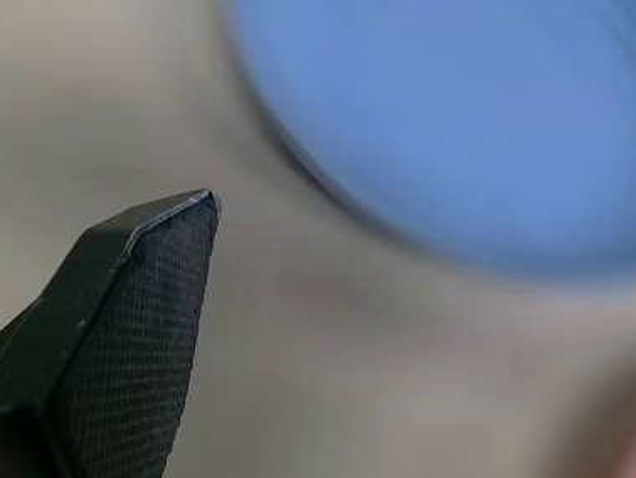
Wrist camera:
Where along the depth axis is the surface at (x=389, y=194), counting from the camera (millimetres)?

Around 201 millimetres.

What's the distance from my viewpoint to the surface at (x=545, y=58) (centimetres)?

I'd say 27.1 centimetres.

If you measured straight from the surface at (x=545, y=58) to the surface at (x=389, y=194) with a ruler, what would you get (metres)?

Estimated: 0.120 metres.

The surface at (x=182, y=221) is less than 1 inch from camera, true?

No.

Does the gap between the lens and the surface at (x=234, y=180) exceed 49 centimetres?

No.

